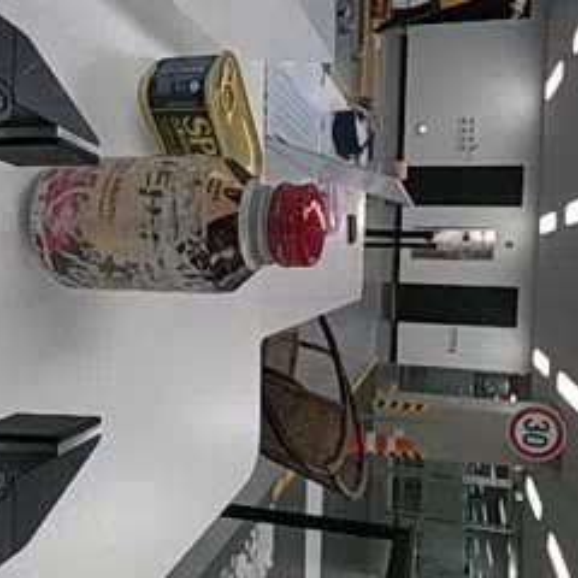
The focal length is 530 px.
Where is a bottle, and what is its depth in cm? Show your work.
Position in the image: (157, 222)
Opposite edges: (30, 223), (326, 223)
Span in pixels = 326 − 30 = 296 px
Actual span ≈ 13.4 cm
Depth = focal length × actual span / span in pixels = 530 × 13.4 / 296 = 24.0 cm
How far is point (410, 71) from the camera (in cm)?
812.5
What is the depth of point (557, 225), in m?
6.880
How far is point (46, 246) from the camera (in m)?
0.236
